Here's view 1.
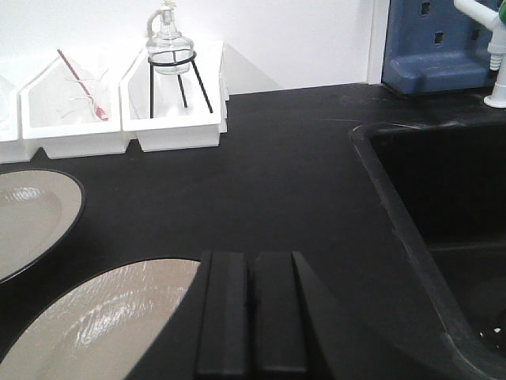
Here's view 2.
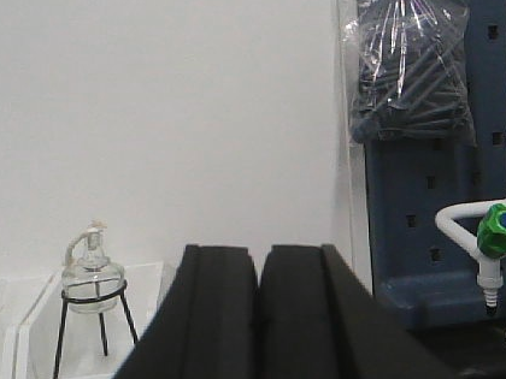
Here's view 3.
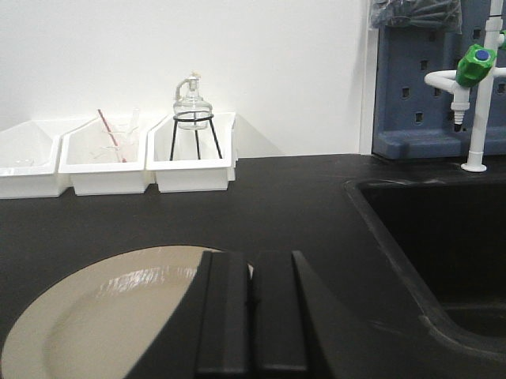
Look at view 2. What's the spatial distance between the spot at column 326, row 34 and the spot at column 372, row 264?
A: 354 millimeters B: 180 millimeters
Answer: A
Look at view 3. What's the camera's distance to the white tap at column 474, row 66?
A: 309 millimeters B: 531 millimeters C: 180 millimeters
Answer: B
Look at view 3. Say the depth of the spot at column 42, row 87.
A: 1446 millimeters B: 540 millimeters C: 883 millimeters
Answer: C
